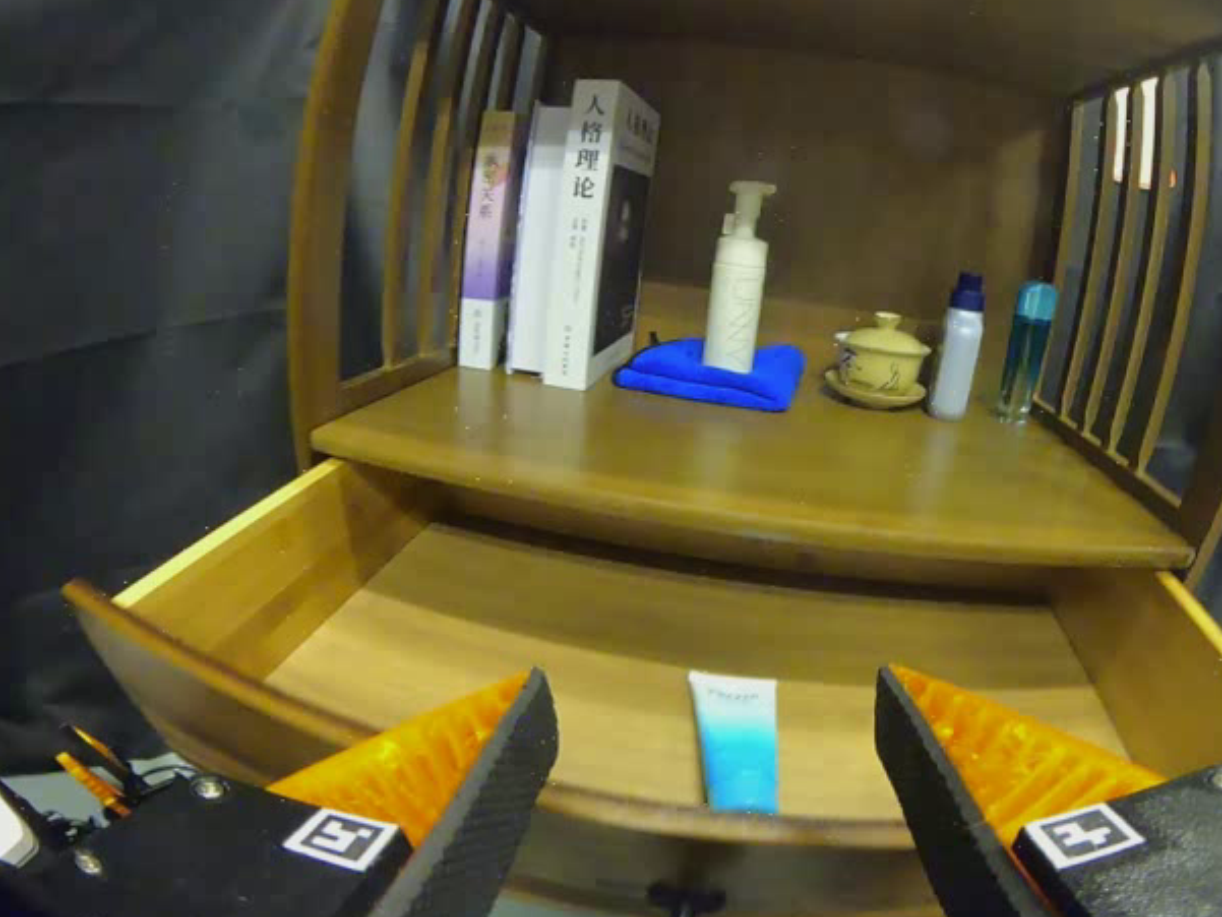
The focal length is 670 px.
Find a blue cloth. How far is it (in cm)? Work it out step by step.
Pixel: (661, 371)
Opposite edges: (623, 367), (800, 379)
Size in pixels = sqrt((800 - 623)**2 + (379 - 367)**2) = 177 px
Physical size ~ 14.2 cm
Distance from the camera = focal length * physical size / size in pixels = 670 * 14.2 / 177 = 53.8 cm
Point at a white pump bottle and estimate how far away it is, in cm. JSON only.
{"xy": [735, 310], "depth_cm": 53.8}
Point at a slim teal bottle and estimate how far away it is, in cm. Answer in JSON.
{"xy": [1031, 316], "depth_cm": 52.2}
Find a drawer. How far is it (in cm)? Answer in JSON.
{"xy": [354, 600], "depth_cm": 35.2}
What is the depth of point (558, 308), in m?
0.484
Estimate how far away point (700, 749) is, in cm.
28.2
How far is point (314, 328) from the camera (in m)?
0.327
